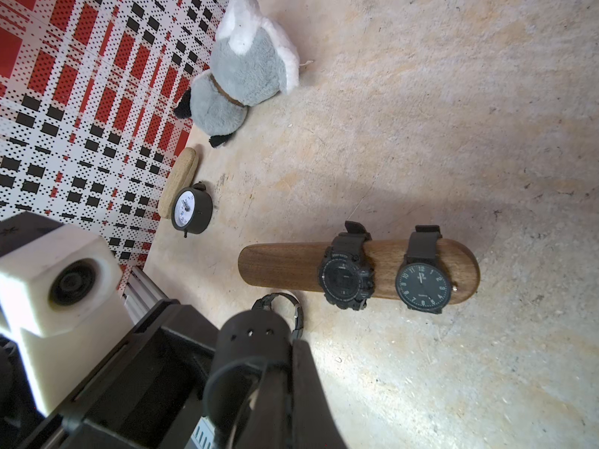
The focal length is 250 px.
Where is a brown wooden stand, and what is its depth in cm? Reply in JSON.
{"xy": [281, 265], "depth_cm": 29.3}
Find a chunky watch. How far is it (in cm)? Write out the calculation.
Position in the image: (346, 276)
Edges: (320, 265), (370, 265)
Size in pixels = 370 - 320 = 50 px
Actual size ~ 4.6 cm
Distance = focal length * actual size / size in pixels = 250 * 4.6 / 50 = 23.0 cm
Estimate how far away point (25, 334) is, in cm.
10.6
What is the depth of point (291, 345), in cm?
9.2
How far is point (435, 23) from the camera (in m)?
0.330
